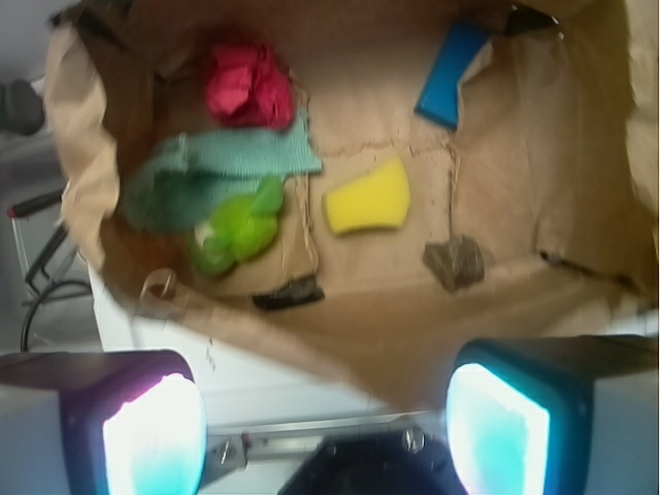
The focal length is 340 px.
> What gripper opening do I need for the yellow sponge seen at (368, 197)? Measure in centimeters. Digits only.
3.5
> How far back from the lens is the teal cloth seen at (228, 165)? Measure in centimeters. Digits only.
23.1
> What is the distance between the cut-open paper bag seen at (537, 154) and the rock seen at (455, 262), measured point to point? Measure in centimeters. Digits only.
9.6
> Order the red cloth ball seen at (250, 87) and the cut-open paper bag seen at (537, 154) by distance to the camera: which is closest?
red cloth ball
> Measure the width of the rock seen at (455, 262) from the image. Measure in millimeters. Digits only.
35
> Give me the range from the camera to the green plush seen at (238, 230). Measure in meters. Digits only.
0.210
